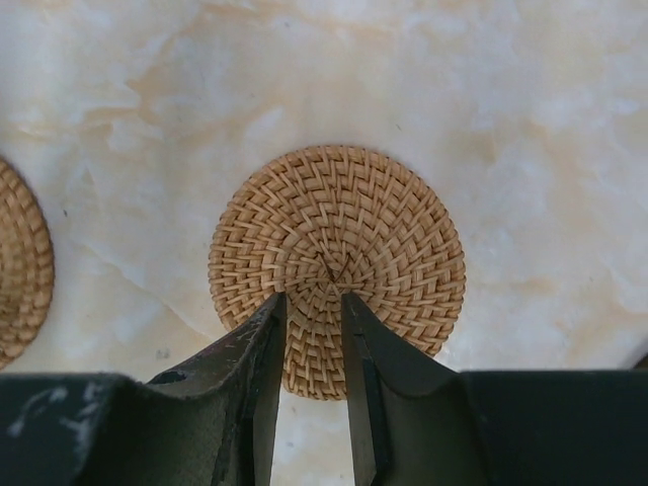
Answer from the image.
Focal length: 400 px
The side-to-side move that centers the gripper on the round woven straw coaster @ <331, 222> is 7 millimeters to the right.
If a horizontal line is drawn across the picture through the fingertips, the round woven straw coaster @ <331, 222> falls above it.
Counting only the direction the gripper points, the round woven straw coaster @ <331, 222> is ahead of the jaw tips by 22 millimeters.
